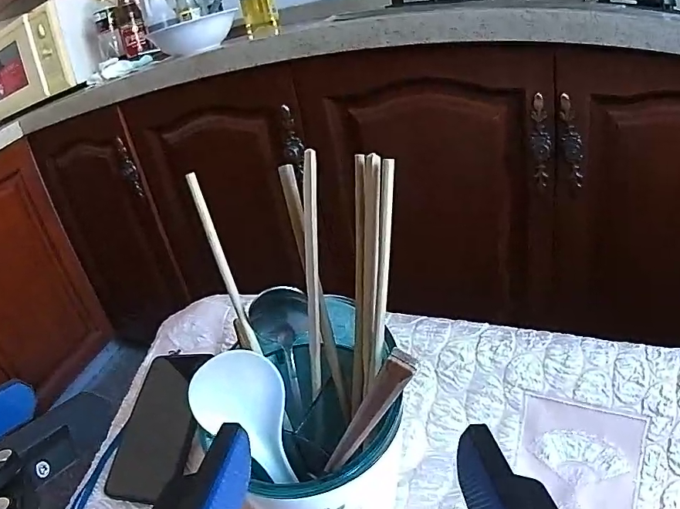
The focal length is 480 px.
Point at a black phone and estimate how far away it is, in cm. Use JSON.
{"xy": [153, 432], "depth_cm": 40.2}
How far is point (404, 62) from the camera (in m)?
0.616
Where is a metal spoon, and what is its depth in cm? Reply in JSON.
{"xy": [277, 312], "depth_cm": 29.0}
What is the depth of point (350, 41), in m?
0.606
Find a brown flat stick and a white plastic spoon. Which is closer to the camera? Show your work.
Brown flat stick: at (373, 412), depth ≈ 17.3 cm
White plastic spoon: at (238, 393), depth ≈ 26.3 cm
Compare the depths: 17.3 < 26.3
Closer: brown flat stick
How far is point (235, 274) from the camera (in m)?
1.016
